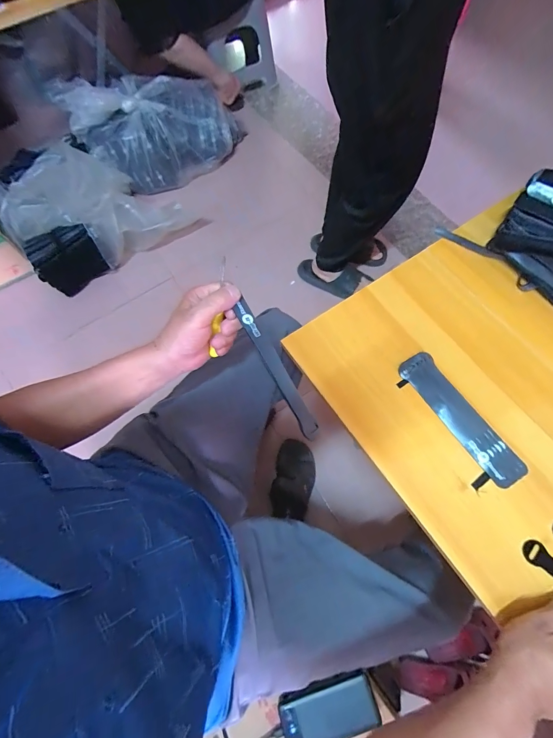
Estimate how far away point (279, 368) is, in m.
0.39
